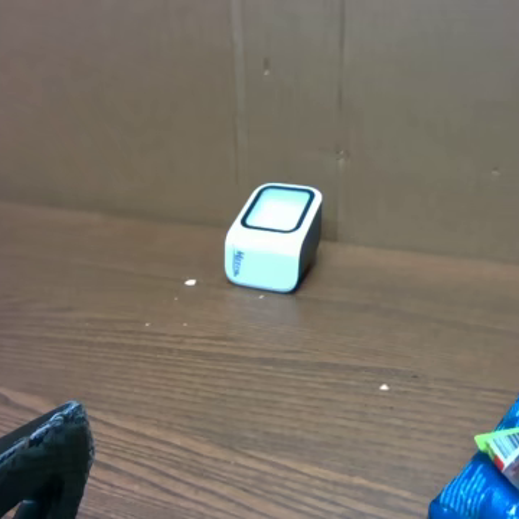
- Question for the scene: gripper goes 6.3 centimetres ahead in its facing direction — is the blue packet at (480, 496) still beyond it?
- Yes
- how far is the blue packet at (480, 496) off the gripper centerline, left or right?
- 3.7 inches to the right
